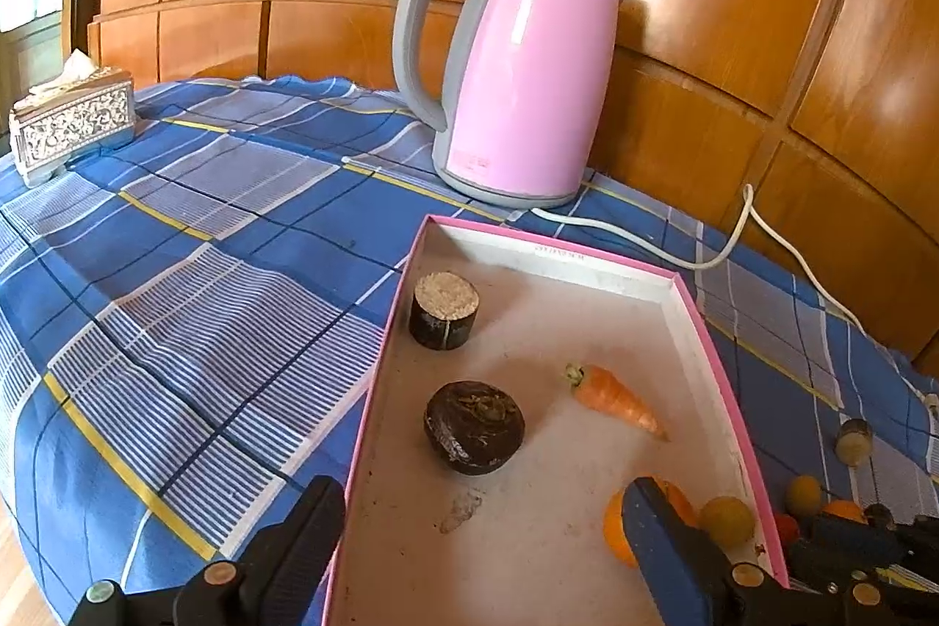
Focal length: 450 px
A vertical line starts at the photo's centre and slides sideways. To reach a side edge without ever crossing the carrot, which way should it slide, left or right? left
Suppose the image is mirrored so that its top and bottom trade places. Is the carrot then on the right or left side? right
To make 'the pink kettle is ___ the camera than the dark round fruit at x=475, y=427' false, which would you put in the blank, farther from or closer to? closer to
